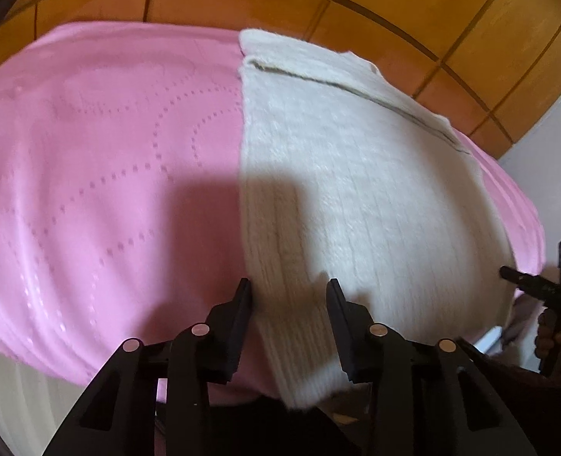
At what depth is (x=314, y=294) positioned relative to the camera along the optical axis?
0.126 meters

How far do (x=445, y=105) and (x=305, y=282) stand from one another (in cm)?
83.1

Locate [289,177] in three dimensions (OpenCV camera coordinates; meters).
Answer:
(0.006, -0.035, 0.161)

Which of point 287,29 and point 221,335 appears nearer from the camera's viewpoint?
point 221,335

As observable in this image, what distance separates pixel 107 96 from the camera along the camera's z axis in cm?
14.5

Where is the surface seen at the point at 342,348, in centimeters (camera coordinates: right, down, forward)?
(2.4, 4.7, 8.1)

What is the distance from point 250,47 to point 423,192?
11.53 inches

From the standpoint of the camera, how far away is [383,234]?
164 mm

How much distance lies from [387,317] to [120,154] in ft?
0.670

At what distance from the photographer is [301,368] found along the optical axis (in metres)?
0.106

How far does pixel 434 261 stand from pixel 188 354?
0.196m

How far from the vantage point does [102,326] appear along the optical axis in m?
0.080

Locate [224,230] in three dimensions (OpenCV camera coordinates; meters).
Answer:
(-0.031, 0.001, 0.128)

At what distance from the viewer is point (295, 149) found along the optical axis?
7.00 inches

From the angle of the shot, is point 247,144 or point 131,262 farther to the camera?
point 247,144

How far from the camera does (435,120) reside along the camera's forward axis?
1.085ft

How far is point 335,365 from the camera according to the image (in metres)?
0.111

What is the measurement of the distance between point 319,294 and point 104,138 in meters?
0.179

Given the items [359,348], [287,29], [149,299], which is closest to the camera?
[359,348]

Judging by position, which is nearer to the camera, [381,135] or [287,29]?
[381,135]

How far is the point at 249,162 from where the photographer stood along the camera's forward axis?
157mm

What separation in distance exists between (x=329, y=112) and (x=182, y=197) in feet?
0.590

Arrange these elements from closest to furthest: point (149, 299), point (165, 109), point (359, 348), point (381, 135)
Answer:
point (359, 348), point (149, 299), point (165, 109), point (381, 135)
